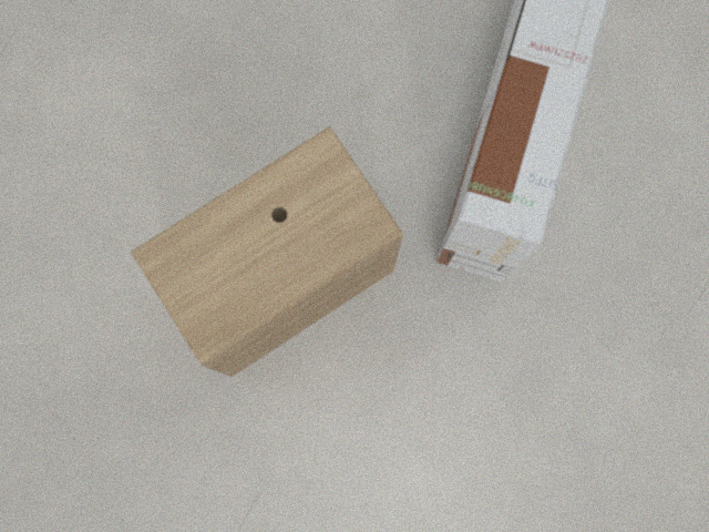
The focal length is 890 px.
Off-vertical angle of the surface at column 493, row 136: 89 deg
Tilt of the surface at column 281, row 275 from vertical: 90 deg
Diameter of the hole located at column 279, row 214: 0.4 cm
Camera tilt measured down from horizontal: 80 deg
